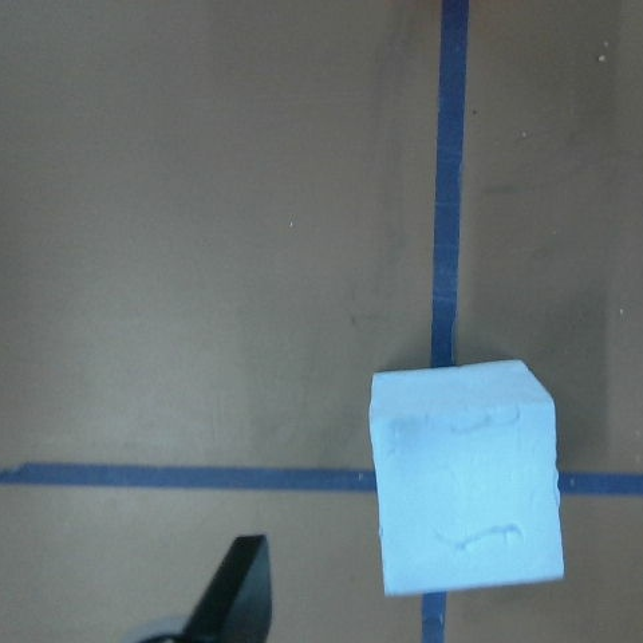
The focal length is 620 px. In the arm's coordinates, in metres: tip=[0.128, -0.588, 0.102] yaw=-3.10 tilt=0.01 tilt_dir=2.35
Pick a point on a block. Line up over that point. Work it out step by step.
Block: pixel (465, 477)
Spot straight below the gripper: (445, 490)
Error right in the picture: about 0.006 m
Error up in the picture: about 0.004 m
Picture right, in the arm's axes = (cos(yaw), sin(yaw)) = (cos(-3.10), sin(-3.10)) = (-0.999, -0.042)
Picture up, in the arm's axes = (-sin(yaw), cos(yaw)) = (0.042, -0.999)
Move = error right * picture right + error up * picture up = 0.006 * (-0.999, -0.042) + 0.004 * (0.042, -0.999) = (-0.006, -0.004) m
Goal = tip + move = (0.128, -0.588) + (-0.006, -0.004) = (0.122, -0.592) m
Distance to move = sqrt((-0.006)^2 + (-0.004)^2) = 0.007 m
Lined up before moving (within 0.02 m)? 0.007 < 0.02, so yes
